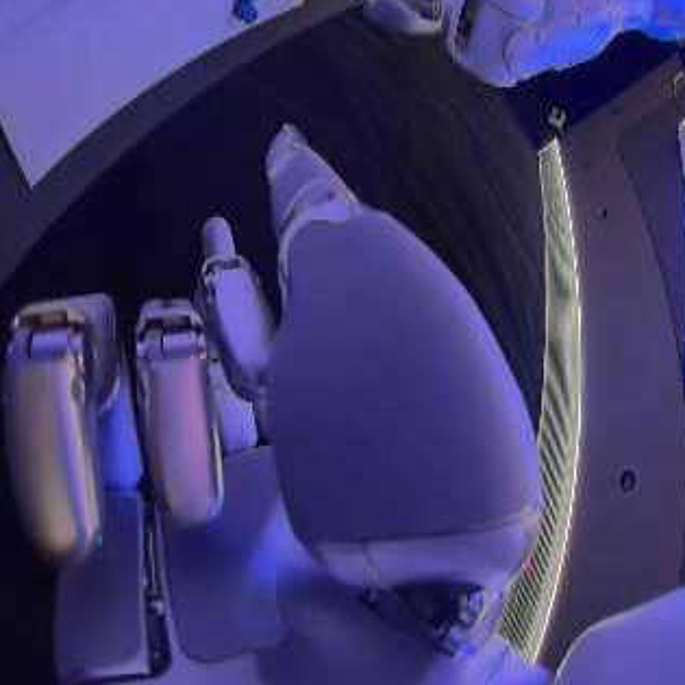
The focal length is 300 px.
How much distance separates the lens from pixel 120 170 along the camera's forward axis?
0.730 feet

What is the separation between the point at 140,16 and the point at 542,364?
1968 millimetres

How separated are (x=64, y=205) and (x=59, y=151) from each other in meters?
0.074

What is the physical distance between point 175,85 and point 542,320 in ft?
6.465

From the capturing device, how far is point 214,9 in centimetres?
17.1

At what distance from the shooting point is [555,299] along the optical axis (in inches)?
66.17

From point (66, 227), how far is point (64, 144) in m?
0.091

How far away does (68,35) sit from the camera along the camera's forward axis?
0.075 m

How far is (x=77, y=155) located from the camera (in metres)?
0.161

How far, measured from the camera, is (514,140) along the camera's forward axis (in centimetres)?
174.9

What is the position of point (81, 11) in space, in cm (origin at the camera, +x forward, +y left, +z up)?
(7.2, 14.1, 13.9)

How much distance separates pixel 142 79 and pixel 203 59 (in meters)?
0.093

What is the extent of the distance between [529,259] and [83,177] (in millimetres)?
1961

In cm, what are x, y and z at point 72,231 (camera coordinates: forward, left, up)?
(19.5, 25.8, 7.4)

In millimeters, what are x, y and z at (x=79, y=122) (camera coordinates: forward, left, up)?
(130, 192, 121)

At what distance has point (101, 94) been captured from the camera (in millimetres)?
132

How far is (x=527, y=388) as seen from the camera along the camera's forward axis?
136.5 centimetres

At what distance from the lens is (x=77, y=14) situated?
7.0 centimetres
